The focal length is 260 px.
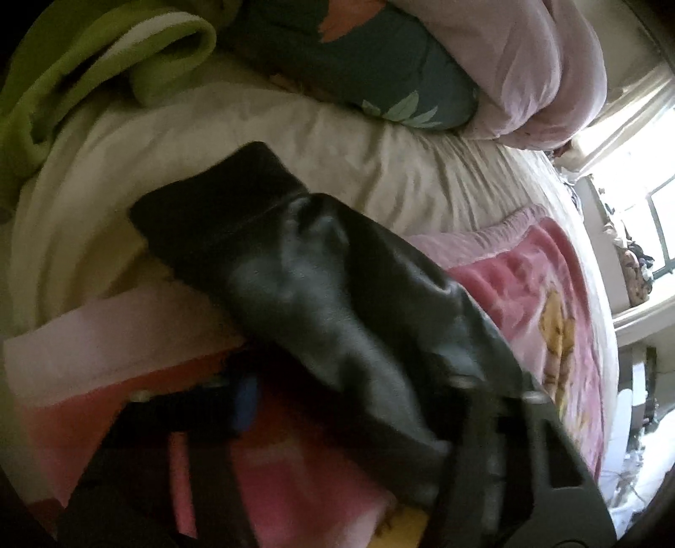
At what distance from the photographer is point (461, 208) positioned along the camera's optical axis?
297mm

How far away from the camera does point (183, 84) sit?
0.17 m

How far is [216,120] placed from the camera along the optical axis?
0.595 ft

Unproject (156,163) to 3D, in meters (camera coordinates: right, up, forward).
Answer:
(-0.130, 0.076, 0.144)

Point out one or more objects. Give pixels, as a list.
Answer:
- green blanket [85, 71]

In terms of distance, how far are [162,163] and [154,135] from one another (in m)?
0.04

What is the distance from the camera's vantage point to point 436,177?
299 millimetres

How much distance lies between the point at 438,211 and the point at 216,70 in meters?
0.30

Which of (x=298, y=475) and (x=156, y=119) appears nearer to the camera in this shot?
(x=298, y=475)

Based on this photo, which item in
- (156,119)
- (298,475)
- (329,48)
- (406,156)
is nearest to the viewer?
(298,475)

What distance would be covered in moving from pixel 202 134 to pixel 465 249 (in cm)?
27.4

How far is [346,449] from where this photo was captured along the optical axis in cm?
11.2

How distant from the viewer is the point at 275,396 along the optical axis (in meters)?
0.11

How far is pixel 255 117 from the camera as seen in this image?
20.2 centimetres

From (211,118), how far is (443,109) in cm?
26.5

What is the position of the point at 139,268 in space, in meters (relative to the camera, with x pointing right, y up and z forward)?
(-0.109, 0.000, 0.114)

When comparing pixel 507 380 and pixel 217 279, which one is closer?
pixel 217 279

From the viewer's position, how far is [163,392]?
0.297 feet
